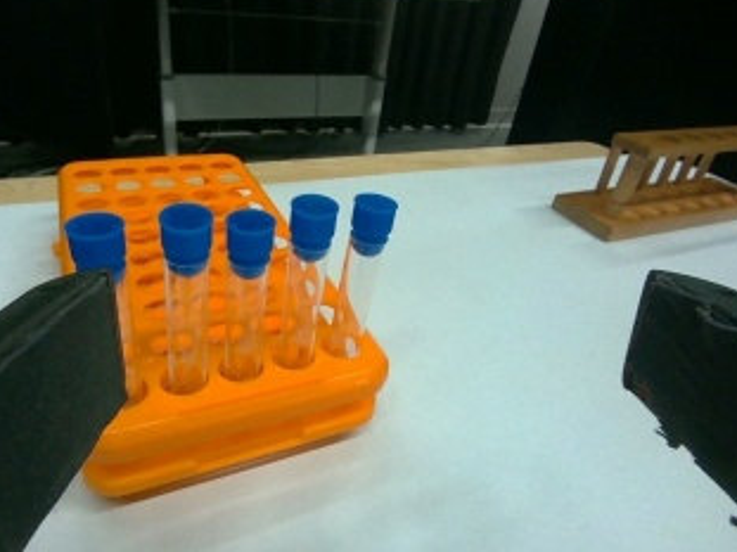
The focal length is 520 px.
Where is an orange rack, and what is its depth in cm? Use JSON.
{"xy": [176, 439], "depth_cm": 18.6}
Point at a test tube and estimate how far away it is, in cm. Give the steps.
Pixel: (186, 216)
Edge pixels: (167, 299), (207, 299)
Size in the image = 207 − 167 = 40 px
Physical size ≈ 1.3 cm
Distance = focal length × physical size ÷ size in the image = 520 × 1.3 ÷ 40 = 16.9 cm
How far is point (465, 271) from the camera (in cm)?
37.9
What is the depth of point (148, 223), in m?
0.29
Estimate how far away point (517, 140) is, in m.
1.66
